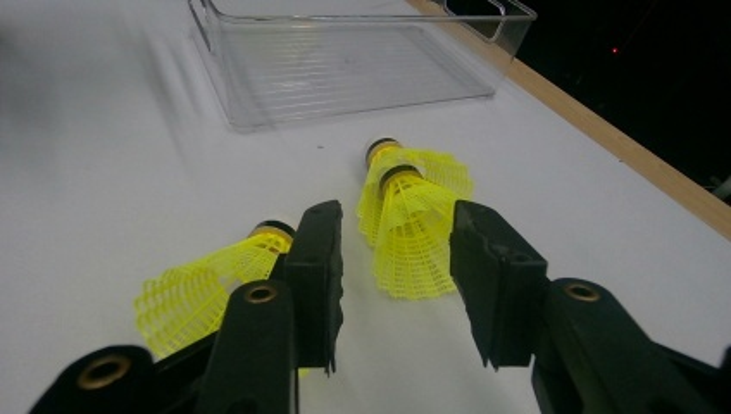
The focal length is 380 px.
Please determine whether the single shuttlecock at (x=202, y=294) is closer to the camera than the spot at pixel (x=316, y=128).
yes
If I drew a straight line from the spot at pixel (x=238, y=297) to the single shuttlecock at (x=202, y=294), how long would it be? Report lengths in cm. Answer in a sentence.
A straight line from the spot at pixel (x=238, y=297) to the single shuttlecock at (x=202, y=294) would be 10.4 cm long.
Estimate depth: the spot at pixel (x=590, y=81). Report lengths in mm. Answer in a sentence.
From the lens, the spot at pixel (x=590, y=81) is about 1643 mm away.
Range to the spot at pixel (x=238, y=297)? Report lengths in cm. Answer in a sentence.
In camera coordinates, the spot at pixel (x=238, y=297) has a depth of 6.8 cm.
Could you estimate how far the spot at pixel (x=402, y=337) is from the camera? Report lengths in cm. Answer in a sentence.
Measured from the camera, the spot at pixel (x=402, y=337) is 18.2 cm away.
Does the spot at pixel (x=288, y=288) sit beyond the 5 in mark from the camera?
no
